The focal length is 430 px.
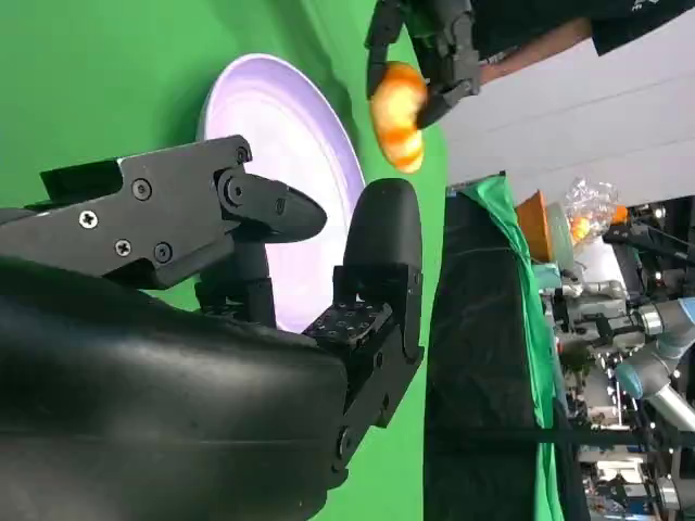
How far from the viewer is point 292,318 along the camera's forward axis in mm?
267

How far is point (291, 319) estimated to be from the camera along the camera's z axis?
26.5 cm

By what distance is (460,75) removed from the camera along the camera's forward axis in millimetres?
345

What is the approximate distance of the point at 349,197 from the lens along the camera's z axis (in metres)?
0.354

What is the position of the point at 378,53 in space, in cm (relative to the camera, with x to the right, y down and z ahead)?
(2.6, -17.5, 36.0)

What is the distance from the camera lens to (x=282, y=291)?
26.5cm

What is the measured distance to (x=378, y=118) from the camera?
0.369 metres

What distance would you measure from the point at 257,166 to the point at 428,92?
7.18 inches

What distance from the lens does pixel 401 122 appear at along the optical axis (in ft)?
1.202

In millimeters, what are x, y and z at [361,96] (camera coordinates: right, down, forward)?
(14, -170, 442)

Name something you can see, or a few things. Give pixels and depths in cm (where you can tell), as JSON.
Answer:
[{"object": "plate", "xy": [287, 136]}, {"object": "held roll", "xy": [395, 113], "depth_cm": 36.4}]

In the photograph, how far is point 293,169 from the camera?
0.983ft
